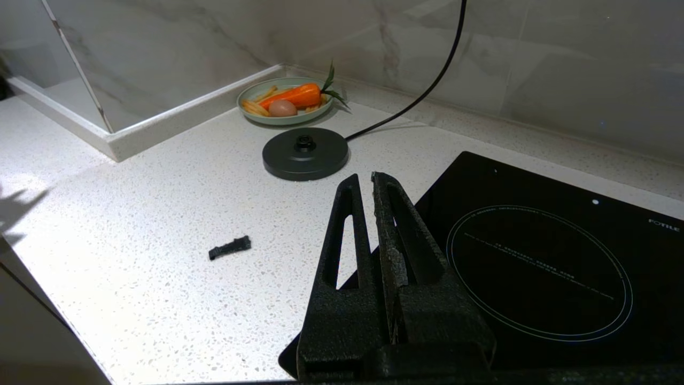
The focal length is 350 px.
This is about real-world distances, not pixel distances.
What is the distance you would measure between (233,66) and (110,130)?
26.9 centimetres

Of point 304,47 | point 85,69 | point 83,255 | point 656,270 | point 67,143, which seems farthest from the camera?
point 304,47

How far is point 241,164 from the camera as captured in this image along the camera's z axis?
56.7 centimetres

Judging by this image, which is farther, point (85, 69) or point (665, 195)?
point (85, 69)

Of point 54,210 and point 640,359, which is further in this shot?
point 54,210

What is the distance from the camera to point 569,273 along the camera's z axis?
373mm

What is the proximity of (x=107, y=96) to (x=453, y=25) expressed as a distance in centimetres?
56.3

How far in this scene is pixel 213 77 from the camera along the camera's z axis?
0.69m

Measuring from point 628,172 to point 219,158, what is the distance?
626mm

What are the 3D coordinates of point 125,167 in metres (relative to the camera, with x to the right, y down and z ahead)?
(-0.363, -0.043, 0.573)

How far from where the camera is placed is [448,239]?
0.42 metres

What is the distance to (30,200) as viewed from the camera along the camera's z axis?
512mm

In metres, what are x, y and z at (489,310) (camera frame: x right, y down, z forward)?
(0.148, 0.118, 0.342)

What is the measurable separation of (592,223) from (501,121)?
0.714 ft

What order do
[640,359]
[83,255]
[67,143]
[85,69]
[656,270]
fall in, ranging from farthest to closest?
1. [67,143]
2. [85,69]
3. [83,255]
4. [656,270]
5. [640,359]

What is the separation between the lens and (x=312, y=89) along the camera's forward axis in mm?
676

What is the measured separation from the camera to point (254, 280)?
386mm

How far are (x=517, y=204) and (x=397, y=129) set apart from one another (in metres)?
0.26

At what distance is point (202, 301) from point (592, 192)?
524mm

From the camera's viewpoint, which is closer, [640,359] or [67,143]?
[640,359]

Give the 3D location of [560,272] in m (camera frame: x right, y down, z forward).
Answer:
(0.240, 0.088, 0.373)

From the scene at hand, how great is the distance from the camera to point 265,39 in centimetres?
75.1

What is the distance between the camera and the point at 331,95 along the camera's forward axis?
0.69m
